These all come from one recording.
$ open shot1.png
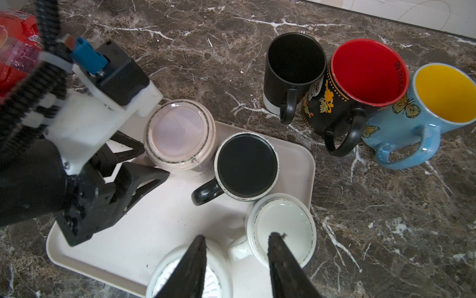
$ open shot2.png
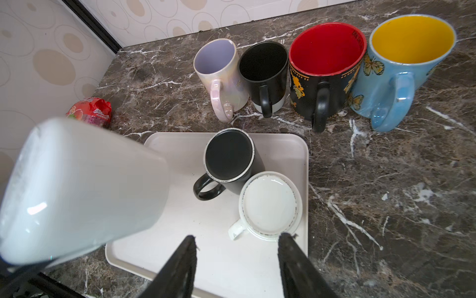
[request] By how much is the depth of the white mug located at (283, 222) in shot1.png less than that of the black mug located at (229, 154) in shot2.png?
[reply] 44 mm.
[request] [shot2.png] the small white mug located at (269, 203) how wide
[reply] About 78 mm.
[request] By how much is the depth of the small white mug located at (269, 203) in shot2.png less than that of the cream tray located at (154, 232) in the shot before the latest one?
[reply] 54 mm.
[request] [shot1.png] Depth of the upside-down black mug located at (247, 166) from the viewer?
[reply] About 200 mm.
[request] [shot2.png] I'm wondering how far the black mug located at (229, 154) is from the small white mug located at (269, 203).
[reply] About 82 mm.
